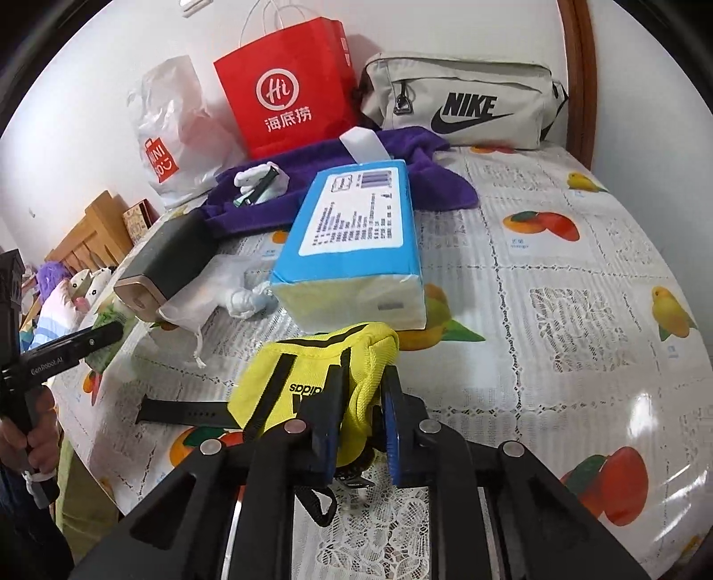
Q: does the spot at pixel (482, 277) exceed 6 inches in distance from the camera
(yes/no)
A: yes
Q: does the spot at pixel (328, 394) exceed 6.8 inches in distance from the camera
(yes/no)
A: no
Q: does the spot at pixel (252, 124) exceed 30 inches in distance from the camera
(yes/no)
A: no
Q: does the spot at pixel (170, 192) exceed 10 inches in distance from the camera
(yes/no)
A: yes
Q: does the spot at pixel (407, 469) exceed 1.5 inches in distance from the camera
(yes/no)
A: yes
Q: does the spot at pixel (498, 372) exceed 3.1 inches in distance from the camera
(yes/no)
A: yes
